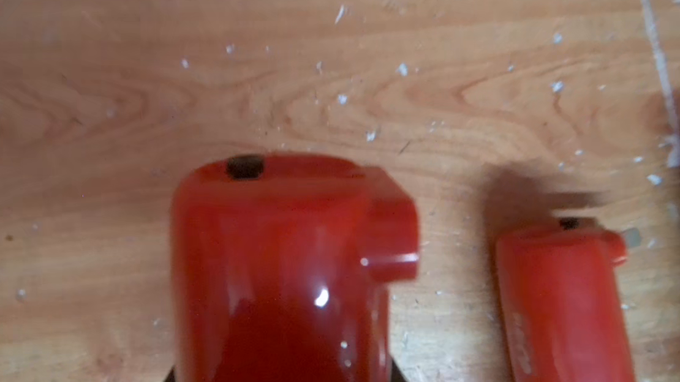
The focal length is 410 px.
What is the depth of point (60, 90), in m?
0.161
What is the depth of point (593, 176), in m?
0.170
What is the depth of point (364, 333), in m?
0.062
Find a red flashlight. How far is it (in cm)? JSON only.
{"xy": [280, 294], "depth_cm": 5.8}
